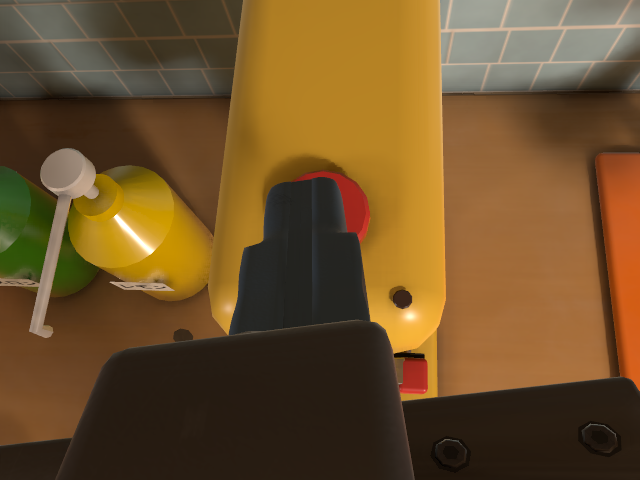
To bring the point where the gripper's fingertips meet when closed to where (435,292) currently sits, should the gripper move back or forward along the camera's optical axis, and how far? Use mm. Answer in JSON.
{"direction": "forward", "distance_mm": 38}

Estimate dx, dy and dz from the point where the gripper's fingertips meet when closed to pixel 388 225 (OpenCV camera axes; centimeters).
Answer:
(2.8, 0.1, 4.0)

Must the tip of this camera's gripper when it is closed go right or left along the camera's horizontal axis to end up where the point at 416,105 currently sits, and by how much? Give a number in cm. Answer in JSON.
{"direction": "right", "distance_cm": 4.2}

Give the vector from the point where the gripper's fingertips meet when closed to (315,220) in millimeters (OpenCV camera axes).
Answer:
(2, 1, -27)

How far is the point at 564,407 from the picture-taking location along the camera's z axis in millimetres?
68

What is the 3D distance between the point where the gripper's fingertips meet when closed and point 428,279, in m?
0.060

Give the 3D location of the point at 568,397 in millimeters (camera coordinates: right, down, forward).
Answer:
(32, 20, 69)

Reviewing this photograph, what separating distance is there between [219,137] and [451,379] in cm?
35.5

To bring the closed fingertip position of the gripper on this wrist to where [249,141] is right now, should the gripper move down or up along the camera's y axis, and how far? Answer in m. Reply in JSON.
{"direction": "up", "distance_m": 0.034}

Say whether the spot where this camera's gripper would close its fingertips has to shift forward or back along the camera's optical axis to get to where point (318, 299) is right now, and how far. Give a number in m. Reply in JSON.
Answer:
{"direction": "back", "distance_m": 0.052}

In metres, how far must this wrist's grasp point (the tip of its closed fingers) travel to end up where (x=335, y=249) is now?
0.040

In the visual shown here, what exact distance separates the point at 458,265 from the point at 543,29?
231mm

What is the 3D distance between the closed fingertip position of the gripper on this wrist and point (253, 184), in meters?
0.058

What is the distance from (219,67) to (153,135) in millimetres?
114

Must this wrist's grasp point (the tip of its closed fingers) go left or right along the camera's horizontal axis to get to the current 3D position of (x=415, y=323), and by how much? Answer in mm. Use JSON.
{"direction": "right", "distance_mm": 38}

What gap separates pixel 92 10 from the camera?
0.495m

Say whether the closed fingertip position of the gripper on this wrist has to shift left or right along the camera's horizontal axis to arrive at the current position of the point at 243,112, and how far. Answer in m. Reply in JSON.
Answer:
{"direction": "left", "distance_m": 0.029}

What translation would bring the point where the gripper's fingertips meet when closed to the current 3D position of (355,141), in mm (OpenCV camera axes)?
(17, -33, 52)

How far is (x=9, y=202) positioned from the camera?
0.437m

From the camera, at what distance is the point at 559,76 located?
1.806 ft
